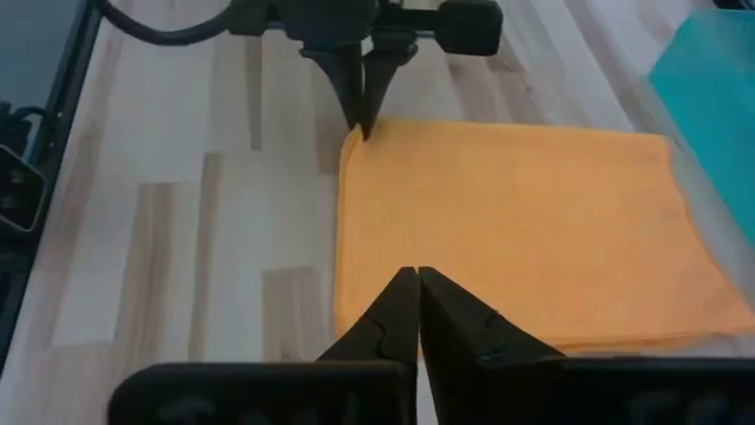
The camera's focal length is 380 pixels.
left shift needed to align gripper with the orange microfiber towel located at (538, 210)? no
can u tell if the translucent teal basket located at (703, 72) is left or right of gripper right
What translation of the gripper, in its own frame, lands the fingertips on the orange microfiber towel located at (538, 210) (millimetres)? 121 right, then 52 down, then 199 forward
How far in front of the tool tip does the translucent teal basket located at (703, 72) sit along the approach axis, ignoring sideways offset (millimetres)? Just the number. 282
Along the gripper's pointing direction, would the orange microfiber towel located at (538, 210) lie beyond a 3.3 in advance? yes
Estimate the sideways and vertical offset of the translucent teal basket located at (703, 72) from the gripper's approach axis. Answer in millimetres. 293 right, then 55 up
